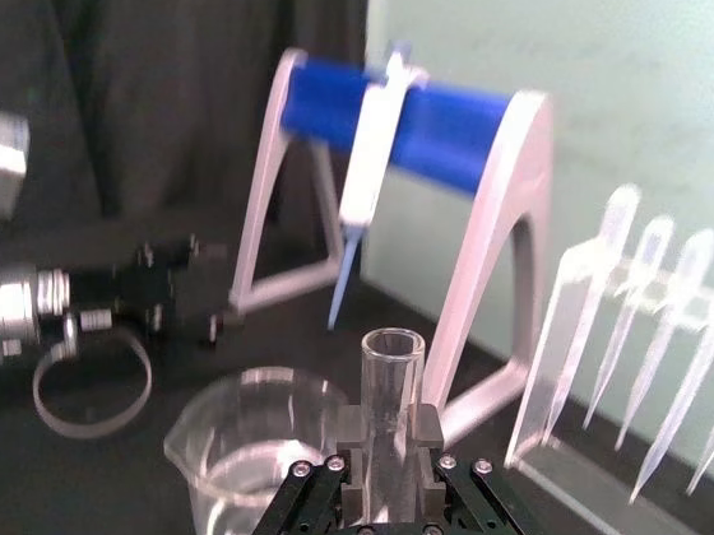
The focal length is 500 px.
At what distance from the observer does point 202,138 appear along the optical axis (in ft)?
2.65

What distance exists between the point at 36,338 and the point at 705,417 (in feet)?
2.70

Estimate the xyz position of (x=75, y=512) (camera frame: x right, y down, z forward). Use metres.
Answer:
(-0.199, 0.174, 0.349)

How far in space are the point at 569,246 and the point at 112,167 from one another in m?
0.71

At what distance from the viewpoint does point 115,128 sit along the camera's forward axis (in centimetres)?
72.5

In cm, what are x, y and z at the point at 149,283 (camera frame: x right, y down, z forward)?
(-16.8, 1.3, 40.3)

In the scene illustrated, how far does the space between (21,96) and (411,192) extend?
0.65 m

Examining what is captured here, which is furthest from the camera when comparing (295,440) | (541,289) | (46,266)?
(46,266)

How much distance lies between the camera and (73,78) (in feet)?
2.18

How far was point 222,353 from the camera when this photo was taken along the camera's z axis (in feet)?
1.67

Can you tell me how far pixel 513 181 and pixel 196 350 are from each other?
35.1cm

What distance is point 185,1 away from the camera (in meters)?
0.71

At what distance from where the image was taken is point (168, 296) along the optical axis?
40.3 cm

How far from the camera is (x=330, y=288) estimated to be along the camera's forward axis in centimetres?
64.0

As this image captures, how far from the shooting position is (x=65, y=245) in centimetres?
69.4

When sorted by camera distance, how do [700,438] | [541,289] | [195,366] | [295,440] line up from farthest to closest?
[700,438]
[195,366]
[541,289]
[295,440]

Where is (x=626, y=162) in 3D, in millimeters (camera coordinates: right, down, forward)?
(359, -140, 670)

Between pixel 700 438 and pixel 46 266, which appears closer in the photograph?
pixel 46 266

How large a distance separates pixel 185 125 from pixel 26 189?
24.3cm

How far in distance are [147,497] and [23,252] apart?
0.47 metres

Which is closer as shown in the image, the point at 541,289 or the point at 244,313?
the point at 541,289

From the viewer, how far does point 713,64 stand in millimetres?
566

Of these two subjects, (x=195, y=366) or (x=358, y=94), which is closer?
(x=358, y=94)
